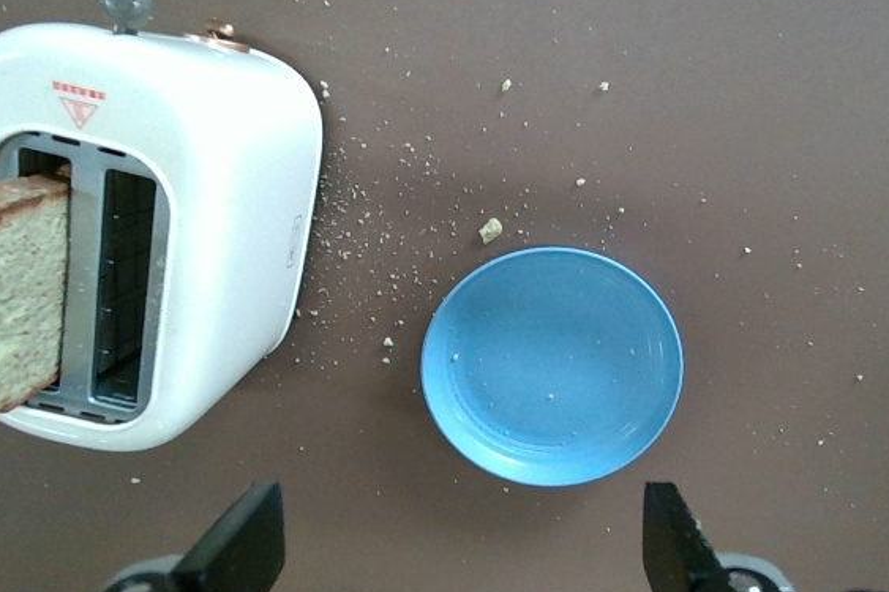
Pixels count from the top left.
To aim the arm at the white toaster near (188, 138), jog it 13.7 cm left and 11.0 cm up.
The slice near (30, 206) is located 24.9 cm from the end effector's fingertips.
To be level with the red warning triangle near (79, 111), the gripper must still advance 12.5 cm.
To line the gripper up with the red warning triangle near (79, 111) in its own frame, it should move 18.5 cm left and 12.2 cm up.
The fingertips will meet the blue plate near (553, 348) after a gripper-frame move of 4.8 cm right, 3.0 cm down and 30.9 cm forward.
